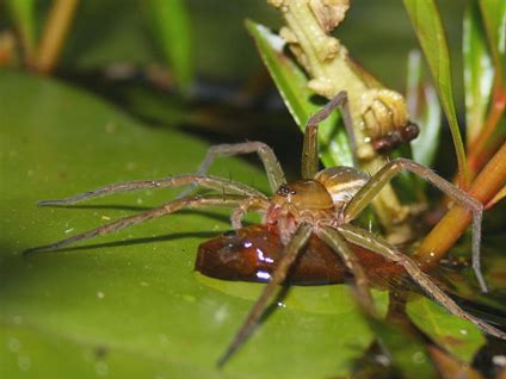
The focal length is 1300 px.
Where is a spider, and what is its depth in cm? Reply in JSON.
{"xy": [301, 217], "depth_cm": 16.5}
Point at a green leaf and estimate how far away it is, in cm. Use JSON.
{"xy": [300, 95], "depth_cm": 17.7}
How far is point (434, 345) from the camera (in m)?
0.144
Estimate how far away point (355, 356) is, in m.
0.139
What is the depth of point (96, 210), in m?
0.164
